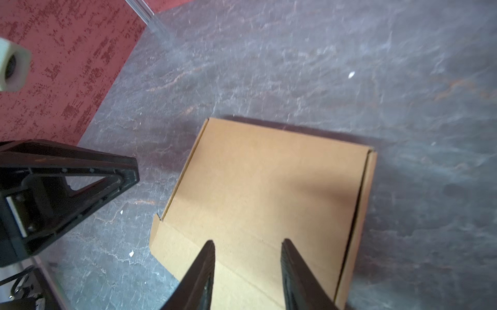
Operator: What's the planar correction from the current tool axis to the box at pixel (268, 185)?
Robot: It's 2.5cm right and 2.2cm down in the gripper's frame.
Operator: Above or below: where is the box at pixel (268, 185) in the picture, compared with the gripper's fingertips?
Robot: The box at pixel (268, 185) appears above the gripper's fingertips in the picture.
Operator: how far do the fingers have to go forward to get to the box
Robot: I'd say 8.1cm.
